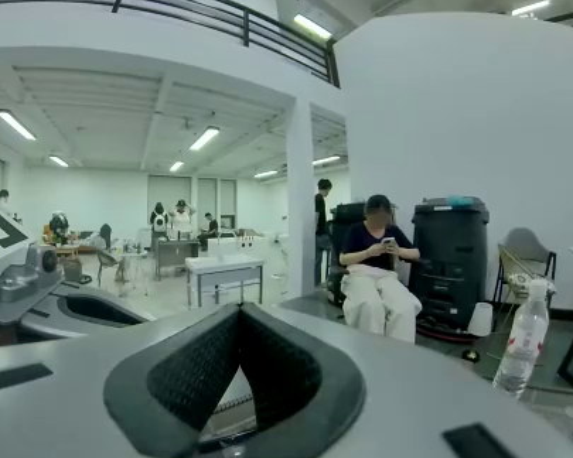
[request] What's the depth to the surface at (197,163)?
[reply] 429.2 cm
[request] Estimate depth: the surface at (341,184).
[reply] 549.3 cm
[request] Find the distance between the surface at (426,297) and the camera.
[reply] 158.1 cm
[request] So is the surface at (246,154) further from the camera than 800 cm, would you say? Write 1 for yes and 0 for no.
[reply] 0
